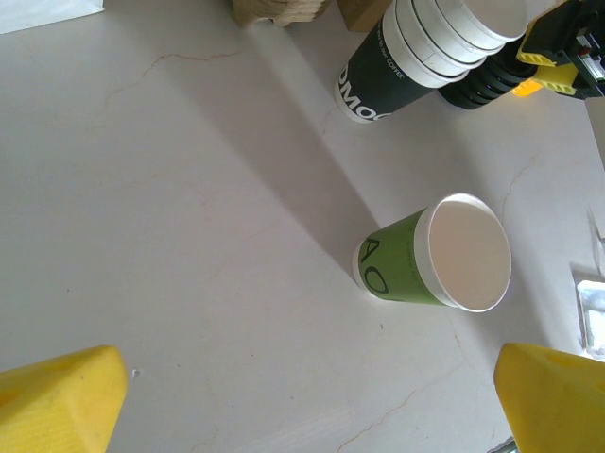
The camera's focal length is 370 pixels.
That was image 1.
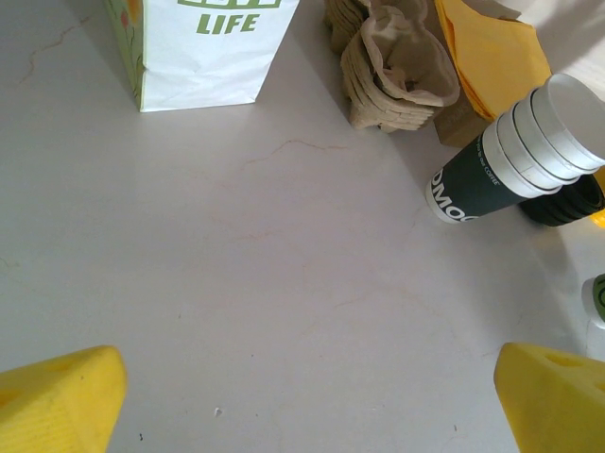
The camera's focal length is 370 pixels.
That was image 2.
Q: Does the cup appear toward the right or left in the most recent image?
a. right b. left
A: a
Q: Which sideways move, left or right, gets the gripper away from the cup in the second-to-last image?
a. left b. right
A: a
